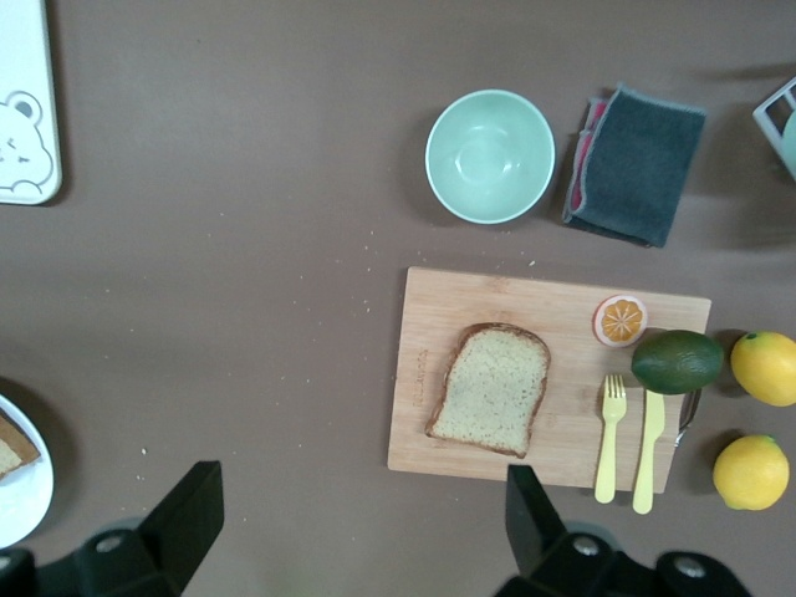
For the wooden board at <443, 301> and the orange slice, the object closer to the fingertips of the gripper is the wooden board.
Looking at the image, the wooden board at <443, 301> is positioned relative to the cutlery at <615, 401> in this vertical direction: up.
The cutlery lies, in relation to the wooden board at <443, 301>, on the right side of it in the image.
